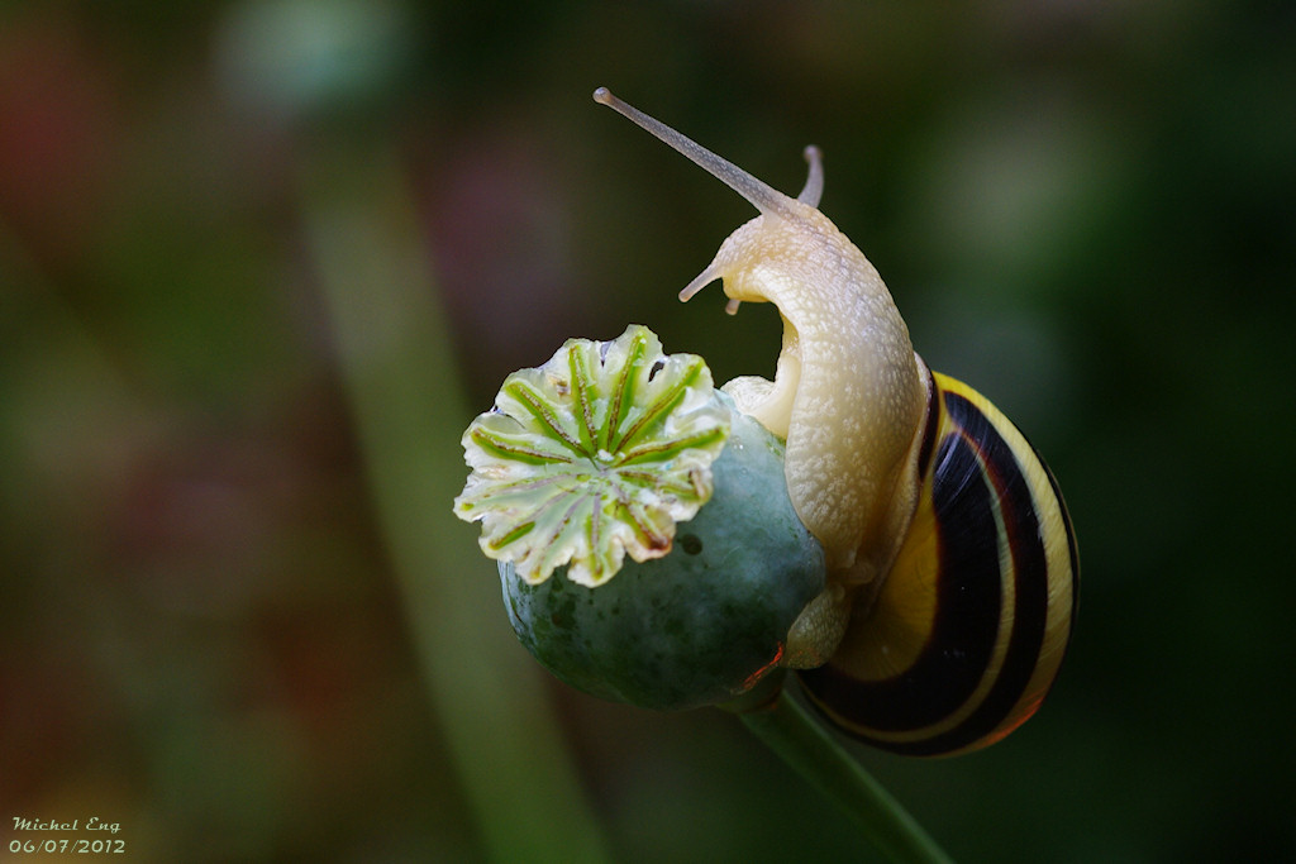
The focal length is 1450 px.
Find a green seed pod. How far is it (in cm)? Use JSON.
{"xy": [647, 505], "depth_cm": 7.0}
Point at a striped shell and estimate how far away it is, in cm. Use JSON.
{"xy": [962, 596], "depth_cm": 8.8}
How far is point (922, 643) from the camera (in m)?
0.089
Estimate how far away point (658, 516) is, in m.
0.070
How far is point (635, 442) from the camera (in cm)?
7.4
